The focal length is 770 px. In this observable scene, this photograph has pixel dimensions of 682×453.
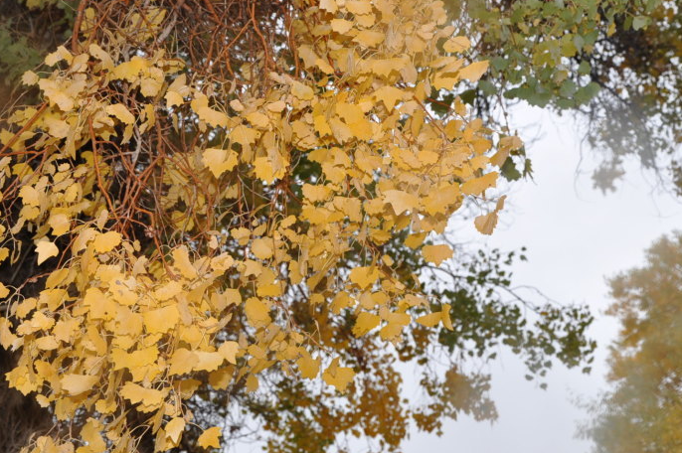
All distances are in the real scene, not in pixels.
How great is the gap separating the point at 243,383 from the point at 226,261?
327 cm

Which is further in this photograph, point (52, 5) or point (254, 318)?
point (52, 5)

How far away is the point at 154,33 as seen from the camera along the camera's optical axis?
2369 mm

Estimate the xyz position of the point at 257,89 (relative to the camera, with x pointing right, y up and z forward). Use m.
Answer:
(-0.24, 0.39, 2.18)

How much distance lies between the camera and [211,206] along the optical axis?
2178 mm

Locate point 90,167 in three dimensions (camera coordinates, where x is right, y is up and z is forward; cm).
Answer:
(-75, 18, 229)

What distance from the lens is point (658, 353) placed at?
47.9 ft

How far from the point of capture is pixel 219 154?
1909 millimetres

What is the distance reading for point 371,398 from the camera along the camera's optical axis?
5684mm

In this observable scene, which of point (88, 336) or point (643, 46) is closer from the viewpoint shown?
point (88, 336)

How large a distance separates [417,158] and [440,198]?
13 cm

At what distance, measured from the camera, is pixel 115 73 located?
2035 mm

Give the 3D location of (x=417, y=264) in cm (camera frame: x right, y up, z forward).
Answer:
(52, -26, 530)

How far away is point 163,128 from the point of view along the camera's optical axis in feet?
8.71

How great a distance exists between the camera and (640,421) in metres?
13.6

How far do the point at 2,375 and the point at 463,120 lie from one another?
106 inches

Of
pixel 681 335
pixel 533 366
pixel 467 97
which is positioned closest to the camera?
pixel 467 97

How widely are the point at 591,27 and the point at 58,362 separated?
2470 millimetres

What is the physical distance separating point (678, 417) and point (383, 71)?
38.2 ft

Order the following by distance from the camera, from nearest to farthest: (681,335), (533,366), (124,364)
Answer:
(124,364) → (533,366) → (681,335)

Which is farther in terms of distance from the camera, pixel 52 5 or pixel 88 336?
pixel 52 5

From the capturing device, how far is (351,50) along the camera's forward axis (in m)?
1.98

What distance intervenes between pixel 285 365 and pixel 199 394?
9.12 feet
